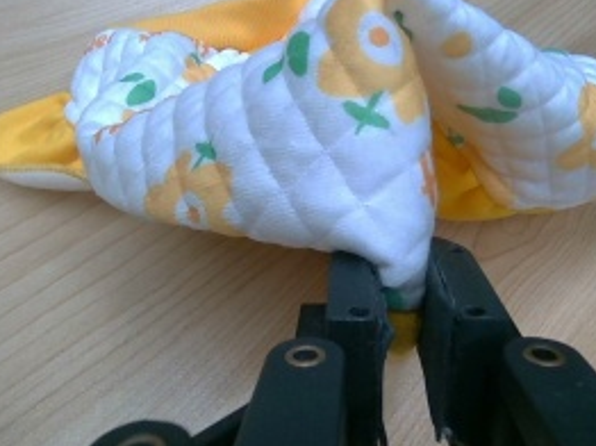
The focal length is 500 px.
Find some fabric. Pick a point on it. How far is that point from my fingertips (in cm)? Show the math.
Where the fingertips would meet: at (388, 283), depth ~ 11.4 cm
Fabric: at (401, 117), depth ~ 8.8 cm
Forward = object depth - fingertip depth = 8.8 - 11.4 = -2.6 cm
Right of the fingertips ~ 0.0 cm
Down from the fingertips ~ -3.1 cm
Straight-line distance = sqrt(forward**2 + right**2 + down**2) = sqrt((-2.6)**2 + 0.0**2 + (-3.1)**2) = 4.0 cm
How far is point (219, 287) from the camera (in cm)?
17.7
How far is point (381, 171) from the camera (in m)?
0.089
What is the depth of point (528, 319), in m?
0.183
